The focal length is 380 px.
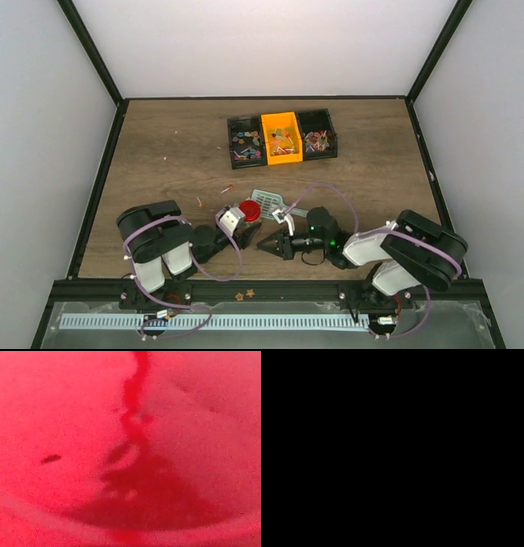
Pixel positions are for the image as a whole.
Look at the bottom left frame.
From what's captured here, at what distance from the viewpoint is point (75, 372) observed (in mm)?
63

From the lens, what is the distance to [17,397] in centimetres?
5.8

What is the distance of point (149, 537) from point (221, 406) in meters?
0.025

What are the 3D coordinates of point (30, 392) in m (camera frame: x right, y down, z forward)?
(-0.016, -0.009, 0.059)

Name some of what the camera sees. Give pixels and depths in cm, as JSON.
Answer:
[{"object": "lid", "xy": [143, 467], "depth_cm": 5.1}]

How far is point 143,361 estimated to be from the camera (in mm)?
66

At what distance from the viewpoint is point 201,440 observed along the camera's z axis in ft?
0.177

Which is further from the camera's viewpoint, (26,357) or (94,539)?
(26,357)

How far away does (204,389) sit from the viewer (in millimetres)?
61

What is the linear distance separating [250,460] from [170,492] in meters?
0.012

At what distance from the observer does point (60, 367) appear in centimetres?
6.4

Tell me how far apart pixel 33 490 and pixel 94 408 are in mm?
17

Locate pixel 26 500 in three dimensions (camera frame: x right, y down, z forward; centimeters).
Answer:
(-1.2, 0.6, 4.6)

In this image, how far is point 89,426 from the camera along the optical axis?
0.055 meters

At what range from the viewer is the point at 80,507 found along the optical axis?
0.046 m

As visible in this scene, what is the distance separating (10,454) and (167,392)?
2.6cm
